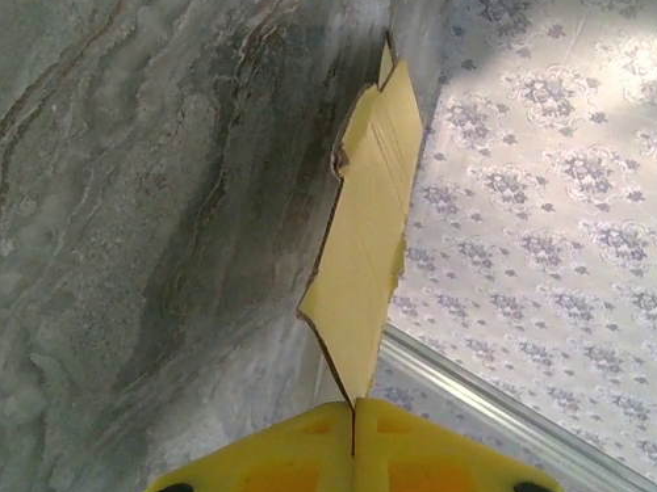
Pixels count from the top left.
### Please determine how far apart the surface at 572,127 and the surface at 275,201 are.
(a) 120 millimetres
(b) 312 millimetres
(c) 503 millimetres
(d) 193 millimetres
b

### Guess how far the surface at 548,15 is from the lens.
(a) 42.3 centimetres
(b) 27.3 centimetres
a

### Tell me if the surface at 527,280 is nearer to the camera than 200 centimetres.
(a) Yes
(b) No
a

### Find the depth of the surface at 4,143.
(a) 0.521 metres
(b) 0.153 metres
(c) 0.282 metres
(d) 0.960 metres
b

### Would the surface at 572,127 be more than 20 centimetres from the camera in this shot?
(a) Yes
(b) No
a

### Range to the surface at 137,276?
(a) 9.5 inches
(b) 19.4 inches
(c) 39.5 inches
a

